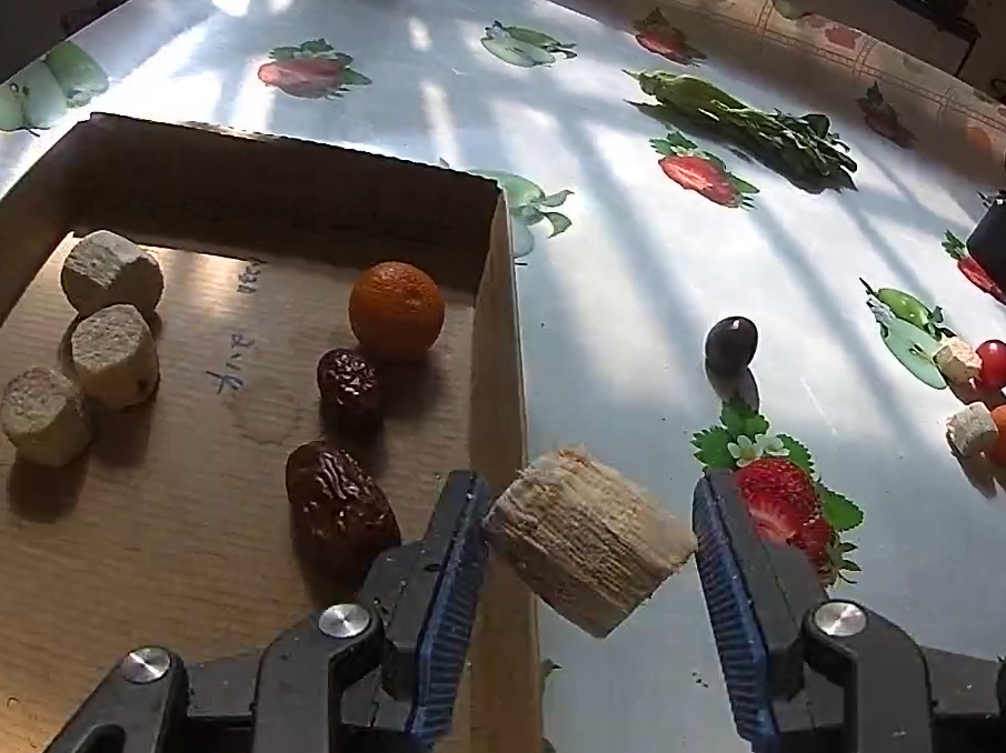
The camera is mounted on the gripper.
Verify: width of the small orange near (394, 305) > 2 centimeters?
A) Yes
B) No
A) Yes

Between the beige sugarcane chunk near (579, 531) and the small orange near (394, 305), how far is it?
A) 6.5 centimeters
B) 13.7 centimeters
B) 13.7 centimeters

How far back from the lens is the beige sugarcane chunk near (579, 531)?
A) 6.7 centimeters
B) 11.3 centimeters
B) 11.3 centimeters

